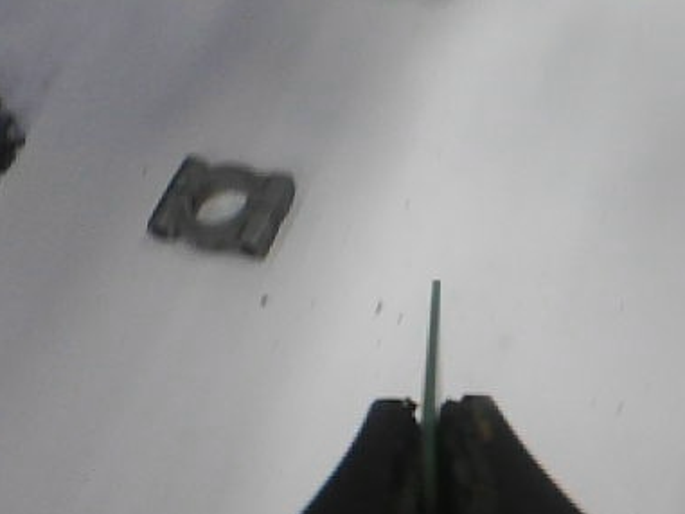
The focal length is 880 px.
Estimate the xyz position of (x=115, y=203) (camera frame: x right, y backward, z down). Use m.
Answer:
(-0.100, -0.406, -0.024)

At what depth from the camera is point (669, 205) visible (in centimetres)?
35.7

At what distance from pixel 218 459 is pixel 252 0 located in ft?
0.85

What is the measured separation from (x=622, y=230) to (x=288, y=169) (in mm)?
151

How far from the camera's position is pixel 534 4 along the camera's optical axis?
442 mm

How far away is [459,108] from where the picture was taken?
409 millimetres

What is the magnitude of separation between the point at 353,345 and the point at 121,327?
0.10 meters

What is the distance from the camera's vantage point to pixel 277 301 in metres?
0.36

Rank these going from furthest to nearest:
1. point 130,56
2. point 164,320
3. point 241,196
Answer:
point 130,56, point 241,196, point 164,320

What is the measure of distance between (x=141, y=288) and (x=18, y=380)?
0.06 meters

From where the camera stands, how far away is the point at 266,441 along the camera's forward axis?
326 mm

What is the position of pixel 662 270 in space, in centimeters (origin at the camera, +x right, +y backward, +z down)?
(12.7, -33.9, 0.5)

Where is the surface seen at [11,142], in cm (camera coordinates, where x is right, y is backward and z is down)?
(-15.2, -42.8, -5.3)

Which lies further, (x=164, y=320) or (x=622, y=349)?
(x=164, y=320)

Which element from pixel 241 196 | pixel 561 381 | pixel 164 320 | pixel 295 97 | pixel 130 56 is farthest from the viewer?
pixel 130 56

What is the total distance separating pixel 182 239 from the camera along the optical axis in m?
0.39

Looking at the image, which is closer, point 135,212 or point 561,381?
point 561,381

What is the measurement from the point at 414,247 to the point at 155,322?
4.29 inches

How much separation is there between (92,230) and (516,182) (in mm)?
186

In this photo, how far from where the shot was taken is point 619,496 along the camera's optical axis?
11.47 inches

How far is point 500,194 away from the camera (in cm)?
37.5

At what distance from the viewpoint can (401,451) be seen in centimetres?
10.5

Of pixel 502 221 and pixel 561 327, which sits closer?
pixel 561 327
